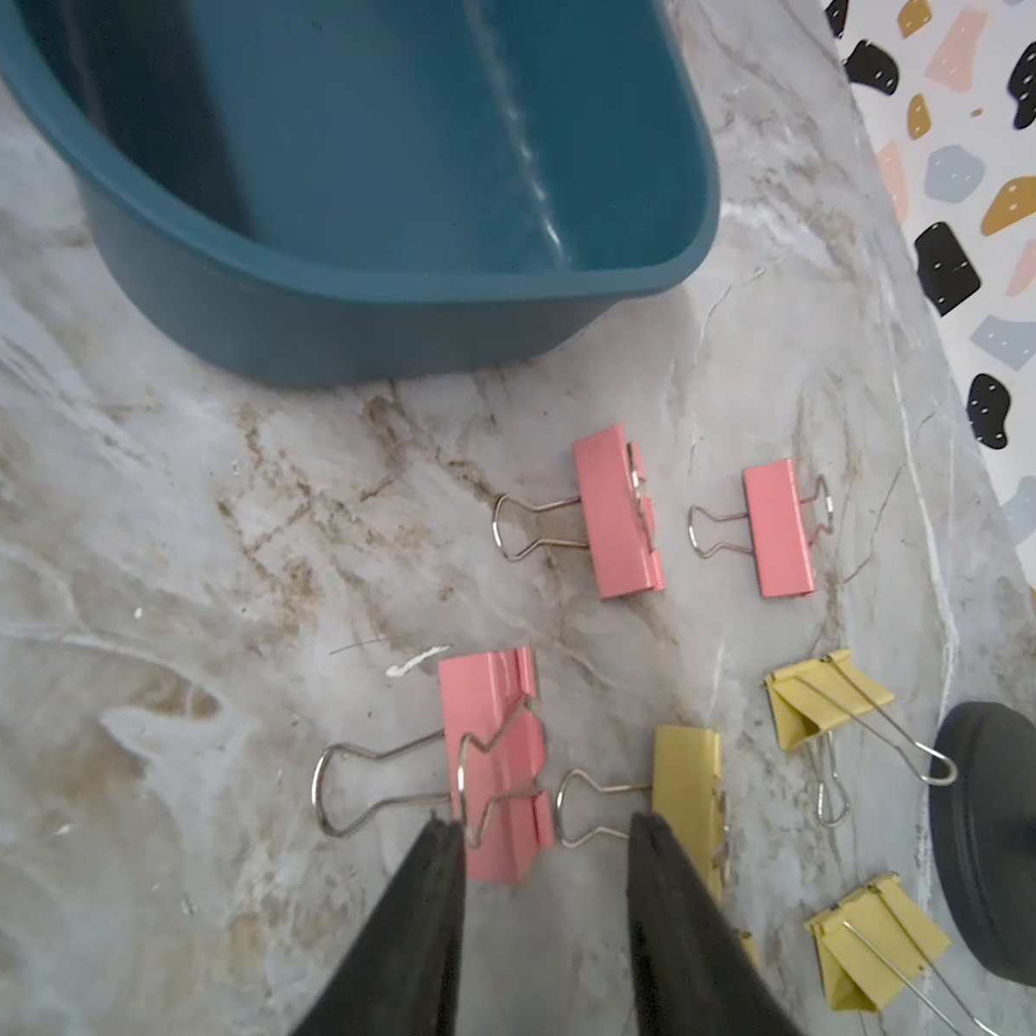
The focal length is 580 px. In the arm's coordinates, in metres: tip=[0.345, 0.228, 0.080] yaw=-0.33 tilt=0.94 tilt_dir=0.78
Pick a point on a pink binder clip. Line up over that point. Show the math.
Pink binder clip: pixel (494, 763)
Where the gripper would land: (416, 804)
Offset right in the image ~ 0.014 m
Offset up in the image ~ 0.010 m
Image right, in the arm's axes = (cos(yaw), sin(yaw)) = (cos(-0.33), sin(-0.33)) = (0.946, -0.324)
Image up, in the arm's axes = (-sin(yaw), cos(yaw)) = (0.324, 0.946)
Move = offset right * image right + offset up * image up = 0.014 * (0.946, -0.324) + 0.010 * (0.324, 0.946) = (0.016, 0.005) m
Target = tip + move = (0.345, 0.228) + (0.016, 0.005) = (0.361, 0.233) m
Length of the move = sqrt(0.016**2 + 0.005**2) = 0.017 m
Lined up to begin with (within 0.02 m)? 0.017 < 0.02, so yes
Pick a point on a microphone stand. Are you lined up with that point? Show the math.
Microphone stand: pixel (1004, 852)
Where the gripper would land: (416, 804)
Offset right in the image ~ 0.259 m
Offset up in the image ~ -0.025 m
Image right, in the arm's axes = (cos(yaw), sin(yaw)) = (cos(-0.33), sin(-0.33)) = (0.946, -0.324)
Image up, in the arm's axes = (-sin(yaw), cos(yaw)) = (0.324, 0.946)
Move = offset right * image right + offset up * image up = 0.259 * (0.946, -0.324) + (-0.025) * (0.324, 0.946) = (0.237, -0.108) m
Target = tip + move = (0.345, 0.228) + (0.237, -0.108) = (0.582, 0.120) m
Length of the move = sqrt(0.237**2 + (-0.108)**2) = 0.260 m
Lined up (within 0.02 m)? 0.260 >= 0.02, so no
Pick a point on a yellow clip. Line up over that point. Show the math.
Yellow clip: pixel (687, 781)
Where the gripper would land: (416, 804)
Offset right in the image ~ 0.081 m
Offset up in the image ~ 0.004 m
Image right, in the arm's axes = (cos(yaw), sin(yaw)) = (cos(-0.33), sin(-0.33)) = (0.946, -0.324)
Image up, in the arm's axes = (-sin(yaw), cos(yaw)) = (0.324, 0.946)
Move = offset right * image right + offset up * image up = 0.081 * (0.946, -0.324) + 0.004 * (0.324, 0.946) = (0.078, -0.022) m
Target = tip + move = (0.345, 0.228) + (0.078, -0.022) = (0.423, 0.206) m
Length of the move = sqrt(0.078**2 + (-0.022)**2) = 0.081 m
Lined up to begin with (within 0.02 m)? 0.081 >= 0.02, so no
